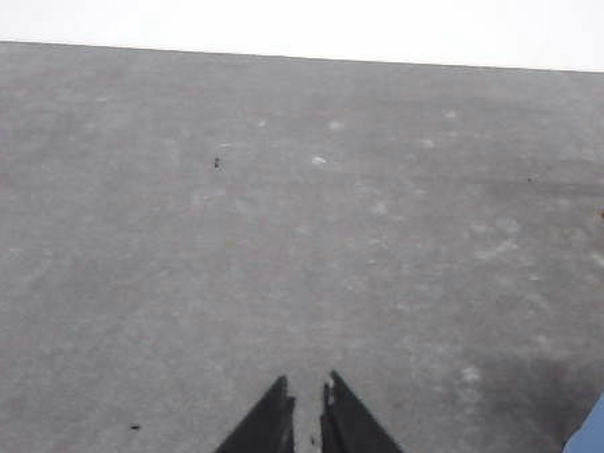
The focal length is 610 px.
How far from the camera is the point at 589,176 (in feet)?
1.568

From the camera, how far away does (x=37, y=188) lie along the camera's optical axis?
41.7cm

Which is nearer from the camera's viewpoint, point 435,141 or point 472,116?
point 435,141

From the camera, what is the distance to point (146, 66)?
0.655 meters

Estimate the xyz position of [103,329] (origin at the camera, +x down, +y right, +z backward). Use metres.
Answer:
(0.050, -0.097, -0.300)

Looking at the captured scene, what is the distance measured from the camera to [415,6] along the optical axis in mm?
685

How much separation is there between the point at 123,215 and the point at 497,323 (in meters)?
0.236

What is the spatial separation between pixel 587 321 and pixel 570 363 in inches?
1.52

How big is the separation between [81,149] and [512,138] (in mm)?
358

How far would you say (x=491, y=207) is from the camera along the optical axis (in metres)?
0.427

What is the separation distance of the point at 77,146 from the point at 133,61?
8.85 inches

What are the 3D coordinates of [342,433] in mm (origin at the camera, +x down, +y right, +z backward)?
(33, 6, -97)

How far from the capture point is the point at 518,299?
0.337 m

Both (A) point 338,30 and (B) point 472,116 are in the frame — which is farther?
(A) point 338,30

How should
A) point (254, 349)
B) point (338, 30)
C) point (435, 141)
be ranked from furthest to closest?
1. point (338, 30)
2. point (435, 141)
3. point (254, 349)

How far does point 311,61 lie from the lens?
70.5 centimetres

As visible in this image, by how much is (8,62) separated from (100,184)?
0.307 meters

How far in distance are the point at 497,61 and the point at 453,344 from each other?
50.4 cm

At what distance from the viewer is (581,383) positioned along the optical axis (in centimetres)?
28.4

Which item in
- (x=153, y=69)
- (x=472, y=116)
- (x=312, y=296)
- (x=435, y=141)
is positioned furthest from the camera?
(x=153, y=69)

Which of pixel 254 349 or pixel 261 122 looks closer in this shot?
pixel 254 349

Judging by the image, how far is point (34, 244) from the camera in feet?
1.183

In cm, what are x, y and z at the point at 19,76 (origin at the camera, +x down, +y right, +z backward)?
(-14.6, -27.5, -60.9)
